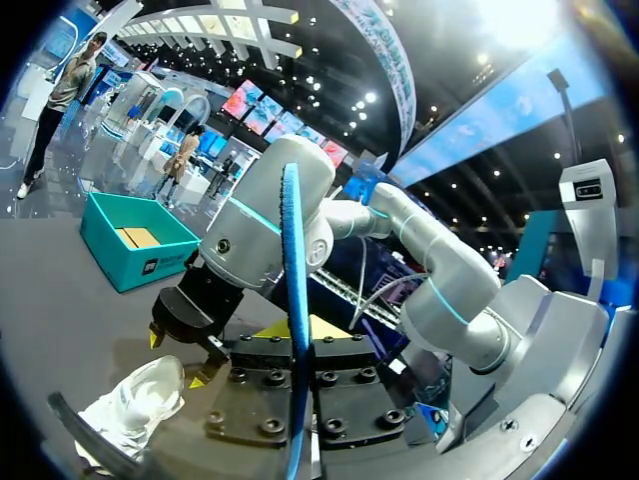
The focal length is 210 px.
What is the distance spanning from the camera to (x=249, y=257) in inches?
8.59

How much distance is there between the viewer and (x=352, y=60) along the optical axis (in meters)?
3.27

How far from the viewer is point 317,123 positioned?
6.39 meters

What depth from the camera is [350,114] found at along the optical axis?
16.921 ft

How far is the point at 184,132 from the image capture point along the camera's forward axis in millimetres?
4361

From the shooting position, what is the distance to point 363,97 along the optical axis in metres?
4.18

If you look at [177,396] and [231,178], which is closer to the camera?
[177,396]

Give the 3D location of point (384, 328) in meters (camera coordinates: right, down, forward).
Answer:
(0.841, 1.031, 2.192)

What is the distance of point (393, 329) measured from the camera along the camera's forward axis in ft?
7.15

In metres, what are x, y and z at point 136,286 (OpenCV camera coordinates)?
(-0.494, 0.133, 0.431)

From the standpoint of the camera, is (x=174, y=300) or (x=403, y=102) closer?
(x=174, y=300)

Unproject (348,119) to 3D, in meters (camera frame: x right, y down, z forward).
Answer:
(1.077, -3.496, 5.425)

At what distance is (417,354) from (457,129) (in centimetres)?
432.8

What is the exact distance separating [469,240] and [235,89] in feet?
32.23

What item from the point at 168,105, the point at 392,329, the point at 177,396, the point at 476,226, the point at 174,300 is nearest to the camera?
the point at 174,300

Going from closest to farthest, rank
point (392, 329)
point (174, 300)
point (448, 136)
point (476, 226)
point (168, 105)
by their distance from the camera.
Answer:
point (174, 300), point (392, 329), point (448, 136), point (168, 105), point (476, 226)

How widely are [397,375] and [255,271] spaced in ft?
10.52

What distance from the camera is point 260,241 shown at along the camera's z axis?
219 millimetres

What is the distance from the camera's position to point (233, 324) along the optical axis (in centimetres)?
63.9

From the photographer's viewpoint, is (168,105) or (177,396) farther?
(168,105)

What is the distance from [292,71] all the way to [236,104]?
2348mm

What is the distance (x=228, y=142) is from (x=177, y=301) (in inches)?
284.27

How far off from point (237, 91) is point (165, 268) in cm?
772.3
